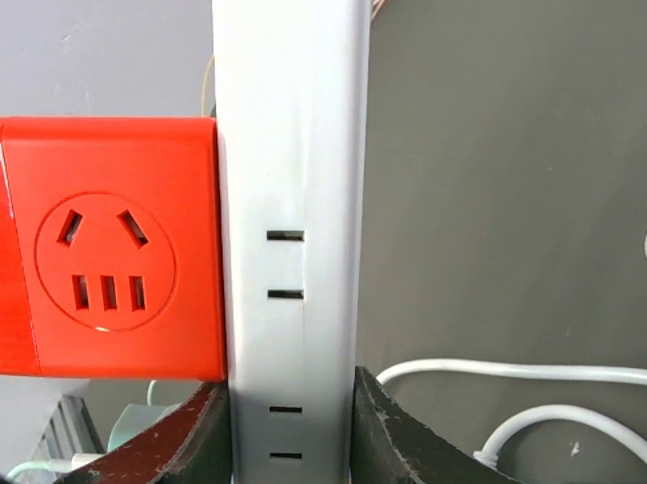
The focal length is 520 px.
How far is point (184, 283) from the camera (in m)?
0.12
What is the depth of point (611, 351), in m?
0.25
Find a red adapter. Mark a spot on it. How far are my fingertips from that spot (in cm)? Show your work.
Where the fingertips would meet: at (293, 379), depth ≈ 14.9 cm
Red adapter: at (83, 218), depth ≈ 11.3 cm
Forward = object depth - fingertip depth = 11.3 - 14.9 = -3.6 cm
Right of the fingertips ≈ -4.5 cm
Down from the fingertips ≈ -4.0 cm
Straight-line distance = sqrt(forward^2 + right^2 + down^2) = sqrt((-3.6)^2 + (-4.5)^2 + (-4.0)^2) = 7.0 cm
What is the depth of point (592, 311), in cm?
26.1
